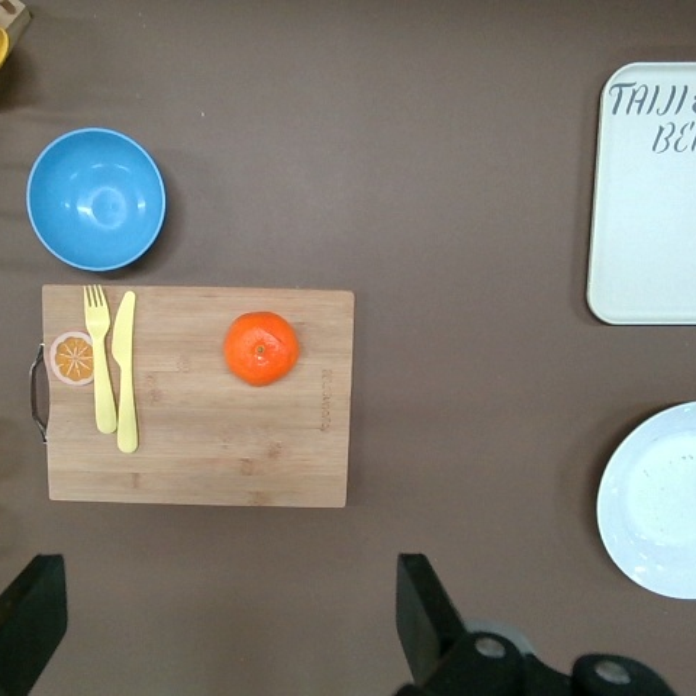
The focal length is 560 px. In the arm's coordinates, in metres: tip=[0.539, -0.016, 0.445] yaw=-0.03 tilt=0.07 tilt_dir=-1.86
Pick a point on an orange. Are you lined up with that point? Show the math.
Orange: pixel (261, 347)
Spot straight below the gripper: (265, 355)
Error right in the picture ≈ -0.003 m
Error up in the picture ≈ 0.008 m
Picture right, in the arm's axes = (cos(yaw), sin(yaw)) = (cos(-0.03), sin(-0.03)) = (1.000, -0.030)
Picture up, in the arm's axes = (-sin(yaw), cos(yaw)) = (0.030, 1.000)
Move = error right * picture right + error up * picture up = -0.003 * (1.000, -0.030) + 0.008 * (0.030, 1.000) = (-0.003, 0.008) m
New position = tip + move = (0.539, -0.016) + (-0.003, 0.008) = (0.536, -0.008) m
Length of the move = sqrt((-0.003)^2 + 0.008^2) = 0.009 m
Lined up (within 0.02 m)? 0.009 < 0.02, so yes
